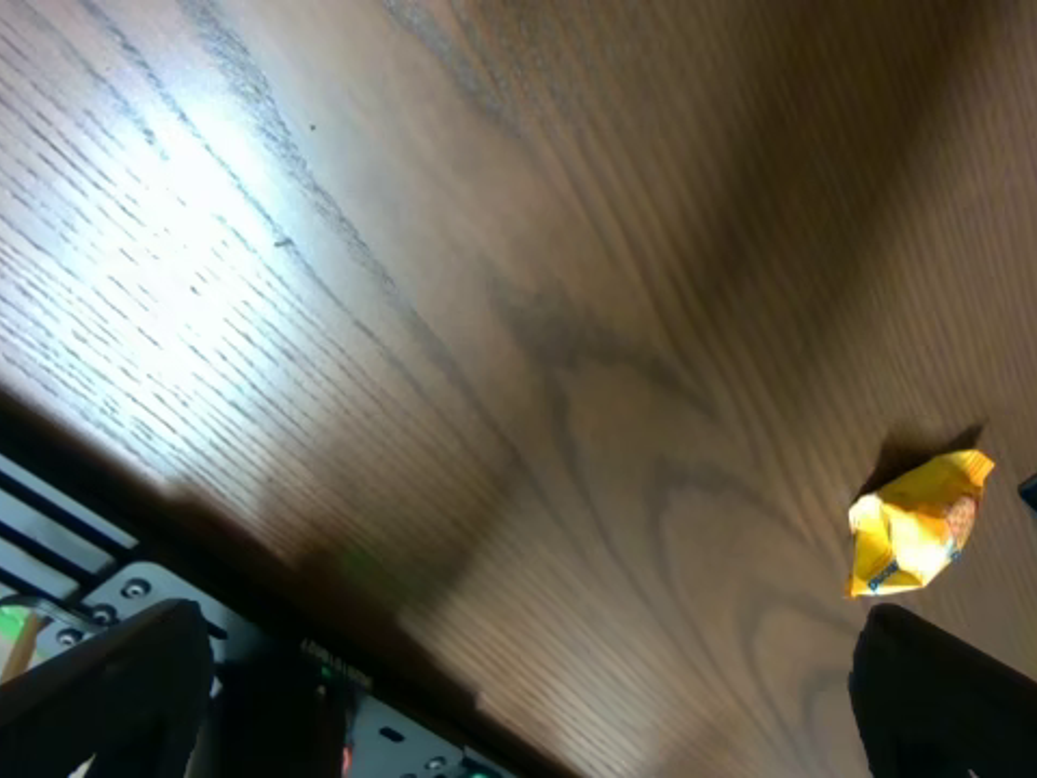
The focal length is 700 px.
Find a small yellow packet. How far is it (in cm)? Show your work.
Position in the image: (921, 519)
Endpoints: (895, 480), (943, 569)
Apparent size = √((943 - 895)² + (569 - 480)²) = 101 px
Physical size ≈ 4.6 cm
Depth = focal length × physical size / apparent size = 700 × 4.6 / 101 = 31.9 cm
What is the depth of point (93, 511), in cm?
25.4
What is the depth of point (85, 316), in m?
0.236
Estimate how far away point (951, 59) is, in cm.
23.9
